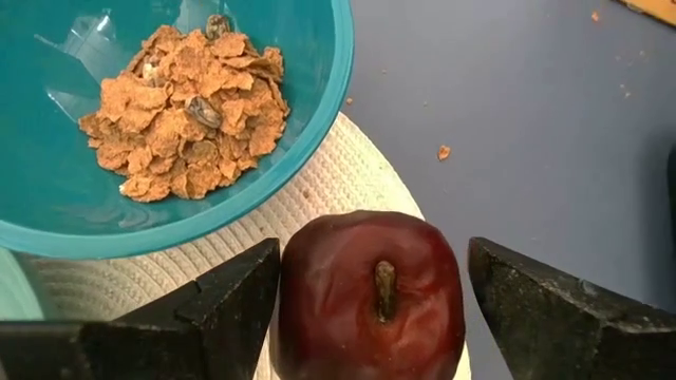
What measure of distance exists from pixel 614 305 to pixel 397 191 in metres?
0.116

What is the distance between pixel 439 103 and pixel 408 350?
0.473 ft

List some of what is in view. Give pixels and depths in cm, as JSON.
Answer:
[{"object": "dark-red fruit", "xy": [369, 301], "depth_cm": 9.0}]

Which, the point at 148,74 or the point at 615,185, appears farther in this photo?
the point at 615,185

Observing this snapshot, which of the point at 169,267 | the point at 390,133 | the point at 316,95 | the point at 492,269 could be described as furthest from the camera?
the point at 390,133

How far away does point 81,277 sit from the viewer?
0.152 metres

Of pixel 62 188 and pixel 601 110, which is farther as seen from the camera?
pixel 601 110

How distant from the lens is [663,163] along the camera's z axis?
0.626 ft

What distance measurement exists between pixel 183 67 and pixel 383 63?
0.359 ft

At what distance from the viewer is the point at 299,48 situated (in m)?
0.152

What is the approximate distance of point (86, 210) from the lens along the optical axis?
0.128 meters

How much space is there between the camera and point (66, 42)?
0.480 ft

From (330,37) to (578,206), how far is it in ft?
0.515

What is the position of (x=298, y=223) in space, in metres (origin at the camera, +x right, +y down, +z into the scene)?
(-0.020, 0.015, 0.164)

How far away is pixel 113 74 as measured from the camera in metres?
0.161

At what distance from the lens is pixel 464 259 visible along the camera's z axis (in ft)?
0.555

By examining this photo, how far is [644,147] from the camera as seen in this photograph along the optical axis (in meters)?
0.193

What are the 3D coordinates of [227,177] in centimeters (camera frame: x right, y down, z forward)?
(-4.9, -0.6, 14.8)
